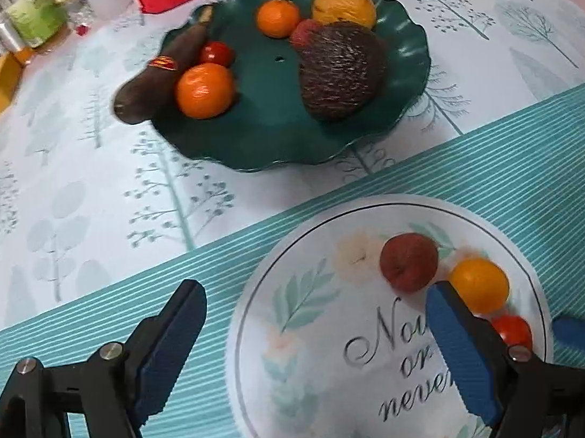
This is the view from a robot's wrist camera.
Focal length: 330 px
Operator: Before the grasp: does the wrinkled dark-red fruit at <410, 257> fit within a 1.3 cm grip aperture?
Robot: No
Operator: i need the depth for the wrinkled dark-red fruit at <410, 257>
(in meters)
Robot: Around 0.164 m
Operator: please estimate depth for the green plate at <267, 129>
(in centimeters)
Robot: Around 23.3 cm
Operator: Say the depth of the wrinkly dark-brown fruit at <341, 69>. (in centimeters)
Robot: Around 19.5 cm
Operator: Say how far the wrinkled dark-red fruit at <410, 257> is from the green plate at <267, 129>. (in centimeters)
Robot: Around 13.4 cm
